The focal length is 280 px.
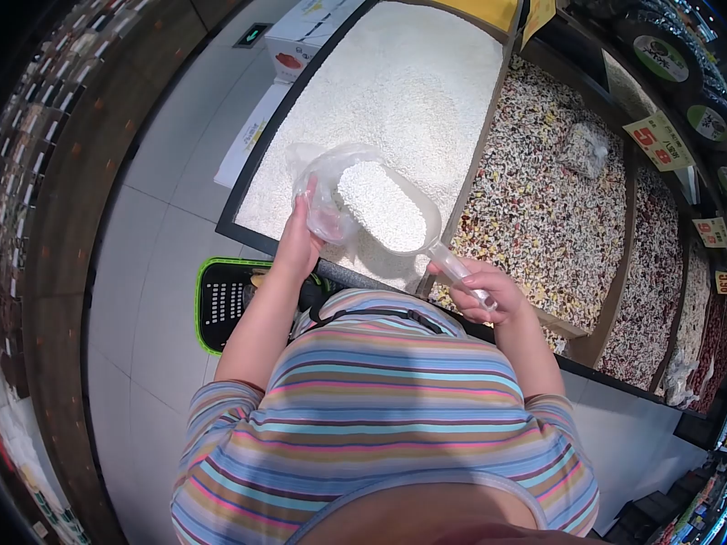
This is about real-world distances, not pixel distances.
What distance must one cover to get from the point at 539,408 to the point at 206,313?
1.08m

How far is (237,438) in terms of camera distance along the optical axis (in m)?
0.18

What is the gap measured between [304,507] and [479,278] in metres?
0.31

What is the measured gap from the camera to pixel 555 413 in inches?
10.06

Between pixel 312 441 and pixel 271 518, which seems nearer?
pixel 271 518

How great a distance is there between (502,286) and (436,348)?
5.09 inches

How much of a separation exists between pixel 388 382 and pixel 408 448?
7.0 centimetres

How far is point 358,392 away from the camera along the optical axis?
0.22 m

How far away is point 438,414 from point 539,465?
10.3cm

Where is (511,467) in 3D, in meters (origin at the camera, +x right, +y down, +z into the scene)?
(0.109, 0.145, 0.148)

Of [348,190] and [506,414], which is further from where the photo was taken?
[348,190]

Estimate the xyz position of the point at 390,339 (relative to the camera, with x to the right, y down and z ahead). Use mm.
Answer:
(27, 66, 272)

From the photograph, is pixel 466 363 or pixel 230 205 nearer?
pixel 466 363

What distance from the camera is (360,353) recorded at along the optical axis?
254 millimetres

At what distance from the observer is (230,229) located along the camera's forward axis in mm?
483

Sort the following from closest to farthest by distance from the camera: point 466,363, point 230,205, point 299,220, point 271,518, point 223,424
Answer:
1. point 271,518
2. point 223,424
3. point 466,363
4. point 299,220
5. point 230,205

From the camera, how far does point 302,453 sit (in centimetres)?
16.6

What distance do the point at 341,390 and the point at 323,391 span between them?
0.051 feet

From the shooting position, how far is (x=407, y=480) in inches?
5.72

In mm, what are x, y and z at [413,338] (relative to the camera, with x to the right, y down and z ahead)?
(52, 68, 283)

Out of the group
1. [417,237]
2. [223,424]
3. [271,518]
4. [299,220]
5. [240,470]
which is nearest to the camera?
[271,518]

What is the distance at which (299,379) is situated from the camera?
0.24 meters

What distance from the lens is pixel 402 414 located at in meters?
0.20
